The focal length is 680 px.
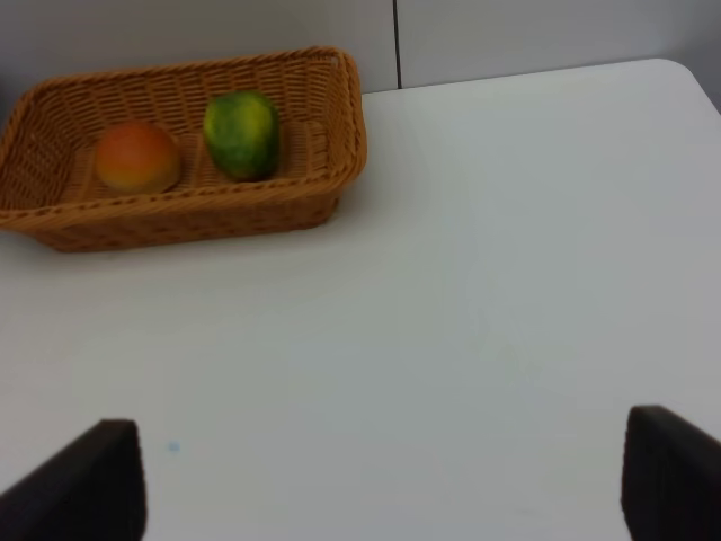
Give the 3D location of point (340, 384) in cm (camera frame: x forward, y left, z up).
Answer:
(44.5, 1.2, -7.2)

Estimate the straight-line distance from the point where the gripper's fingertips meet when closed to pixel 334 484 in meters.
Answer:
0.29

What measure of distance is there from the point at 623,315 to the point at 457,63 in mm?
322

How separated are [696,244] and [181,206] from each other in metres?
0.37

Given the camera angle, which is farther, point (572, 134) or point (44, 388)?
point (572, 134)

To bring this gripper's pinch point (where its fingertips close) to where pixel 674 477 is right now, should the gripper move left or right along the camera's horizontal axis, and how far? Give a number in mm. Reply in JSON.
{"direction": "right", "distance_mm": 42}

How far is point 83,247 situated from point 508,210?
0.34 metres

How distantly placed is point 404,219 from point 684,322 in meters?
0.22

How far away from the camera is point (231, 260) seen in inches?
21.17

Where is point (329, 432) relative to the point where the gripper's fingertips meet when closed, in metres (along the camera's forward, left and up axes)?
(0.301, 0.023, -0.067)

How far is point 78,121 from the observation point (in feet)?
2.06

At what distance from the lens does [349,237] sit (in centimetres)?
54.3

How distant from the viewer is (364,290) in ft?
1.65

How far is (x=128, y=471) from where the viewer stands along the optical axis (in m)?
0.11

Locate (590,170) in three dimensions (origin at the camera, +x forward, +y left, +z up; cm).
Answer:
(57.0, -19.4, 8.7)

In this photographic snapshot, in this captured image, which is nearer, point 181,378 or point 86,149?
point 181,378

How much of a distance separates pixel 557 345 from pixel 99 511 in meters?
0.39

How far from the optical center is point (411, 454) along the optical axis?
1.329 feet

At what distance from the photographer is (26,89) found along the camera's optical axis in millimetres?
655

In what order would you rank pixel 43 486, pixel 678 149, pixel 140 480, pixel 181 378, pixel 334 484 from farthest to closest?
pixel 678 149 > pixel 181 378 > pixel 334 484 > pixel 140 480 > pixel 43 486

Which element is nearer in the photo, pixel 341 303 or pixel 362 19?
pixel 341 303

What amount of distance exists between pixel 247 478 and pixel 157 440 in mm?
68

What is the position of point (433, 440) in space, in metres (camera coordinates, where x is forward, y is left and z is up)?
(0.410, -0.045, -0.099)

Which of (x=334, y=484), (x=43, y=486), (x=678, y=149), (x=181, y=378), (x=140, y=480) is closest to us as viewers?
(x=43, y=486)

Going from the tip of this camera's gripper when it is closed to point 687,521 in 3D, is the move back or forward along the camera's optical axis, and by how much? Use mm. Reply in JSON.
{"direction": "back", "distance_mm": 22}

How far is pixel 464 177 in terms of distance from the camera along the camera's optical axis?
58.1 cm

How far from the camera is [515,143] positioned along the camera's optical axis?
607 millimetres
